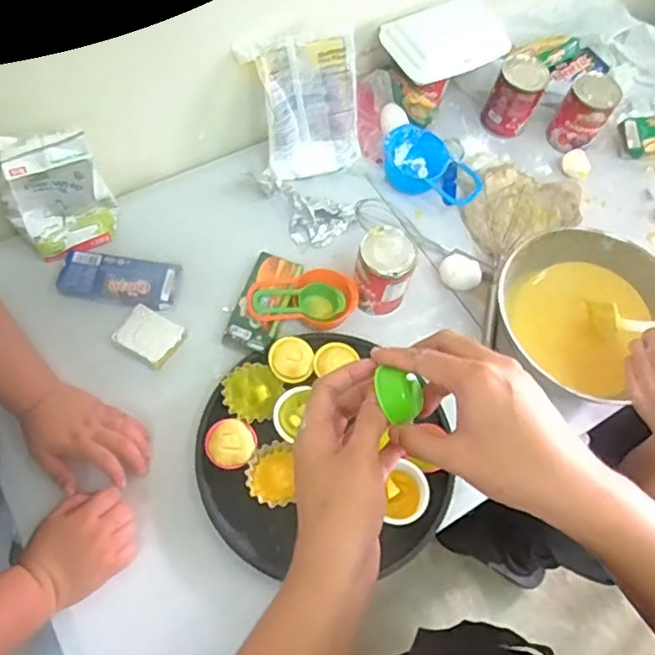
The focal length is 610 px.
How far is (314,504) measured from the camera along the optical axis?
0.342 metres

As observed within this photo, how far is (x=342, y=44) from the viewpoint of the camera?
29.75 inches

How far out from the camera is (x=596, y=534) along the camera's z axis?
1.054ft

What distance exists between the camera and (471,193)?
829 mm

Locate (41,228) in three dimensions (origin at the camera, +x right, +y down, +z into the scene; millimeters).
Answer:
(-339, -117, 722)

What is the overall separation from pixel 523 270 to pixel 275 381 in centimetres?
34.6

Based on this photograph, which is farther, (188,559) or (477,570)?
(477,570)

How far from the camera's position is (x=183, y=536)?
0.642 meters

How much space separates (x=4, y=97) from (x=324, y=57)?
0.370 meters

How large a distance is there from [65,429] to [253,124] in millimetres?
459

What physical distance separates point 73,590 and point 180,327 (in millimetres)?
300

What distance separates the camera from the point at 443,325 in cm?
79.3

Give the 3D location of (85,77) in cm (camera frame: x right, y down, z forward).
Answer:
(-28.0, -28.9, 70.5)

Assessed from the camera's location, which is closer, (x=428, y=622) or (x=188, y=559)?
(x=188, y=559)

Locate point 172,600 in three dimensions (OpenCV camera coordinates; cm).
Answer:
(-15.8, 27.7, 62.0)

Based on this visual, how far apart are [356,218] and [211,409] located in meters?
0.326

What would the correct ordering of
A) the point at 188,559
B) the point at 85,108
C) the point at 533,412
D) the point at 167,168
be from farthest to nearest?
the point at 167,168 > the point at 85,108 > the point at 188,559 > the point at 533,412

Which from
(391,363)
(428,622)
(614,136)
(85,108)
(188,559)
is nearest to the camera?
(391,363)

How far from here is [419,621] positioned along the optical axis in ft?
3.945

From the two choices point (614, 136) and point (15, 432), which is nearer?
point (15, 432)

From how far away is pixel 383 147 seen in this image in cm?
85.3

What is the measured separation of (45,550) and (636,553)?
51.3 cm

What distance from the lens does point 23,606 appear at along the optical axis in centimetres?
55.3
